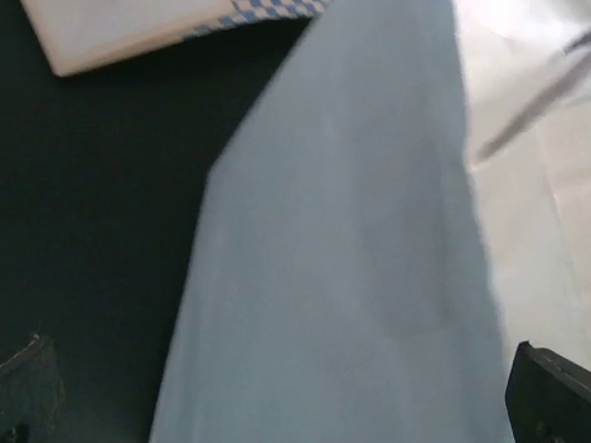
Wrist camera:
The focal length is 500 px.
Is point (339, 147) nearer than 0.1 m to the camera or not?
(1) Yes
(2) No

(2) No

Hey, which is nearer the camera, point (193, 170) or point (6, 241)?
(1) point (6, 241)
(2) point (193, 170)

(1) point (6, 241)

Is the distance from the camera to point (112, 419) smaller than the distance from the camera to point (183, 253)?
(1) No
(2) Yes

(2) Yes

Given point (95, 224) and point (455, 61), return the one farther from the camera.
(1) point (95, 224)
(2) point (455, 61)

(1) point (95, 224)

